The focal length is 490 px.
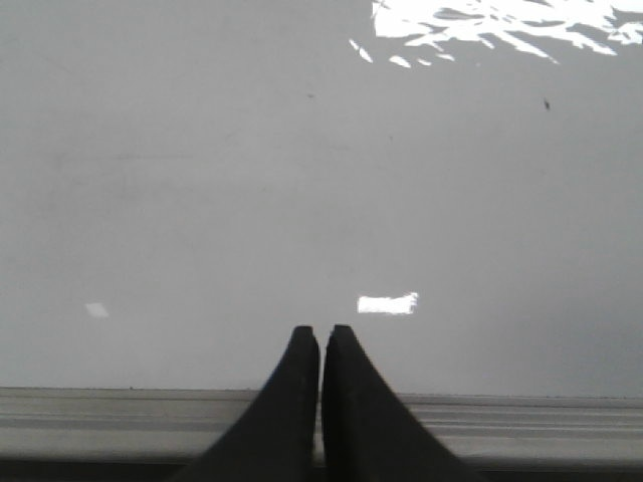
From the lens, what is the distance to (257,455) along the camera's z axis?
0.215 ft

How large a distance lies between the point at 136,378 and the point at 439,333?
0.365ft

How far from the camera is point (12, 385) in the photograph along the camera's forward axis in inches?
7.00

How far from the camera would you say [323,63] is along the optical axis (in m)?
0.199

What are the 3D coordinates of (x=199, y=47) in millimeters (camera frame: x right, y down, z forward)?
(-49, -69, 200)

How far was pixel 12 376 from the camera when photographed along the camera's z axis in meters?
0.180

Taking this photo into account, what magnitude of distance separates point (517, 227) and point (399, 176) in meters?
0.049

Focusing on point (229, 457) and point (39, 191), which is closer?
point (229, 457)

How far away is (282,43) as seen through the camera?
0.657 ft

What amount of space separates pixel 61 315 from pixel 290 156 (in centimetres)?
10.5

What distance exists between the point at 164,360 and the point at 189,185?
6.6 centimetres

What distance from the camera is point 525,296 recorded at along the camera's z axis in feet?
0.613

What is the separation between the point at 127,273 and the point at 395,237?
10.4 cm

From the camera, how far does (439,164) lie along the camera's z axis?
0.638ft

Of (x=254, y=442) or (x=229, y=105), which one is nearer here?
(x=254, y=442)

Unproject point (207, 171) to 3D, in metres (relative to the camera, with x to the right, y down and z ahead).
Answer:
(-0.045, -0.020, 0.194)

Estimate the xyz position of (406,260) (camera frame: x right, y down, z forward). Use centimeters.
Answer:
(3.2, 1.5, 19.1)

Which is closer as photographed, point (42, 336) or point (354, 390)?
point (354, 390)

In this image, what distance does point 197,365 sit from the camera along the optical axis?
0.180m

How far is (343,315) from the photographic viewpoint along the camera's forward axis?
182 mm

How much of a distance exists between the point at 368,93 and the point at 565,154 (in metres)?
0.080
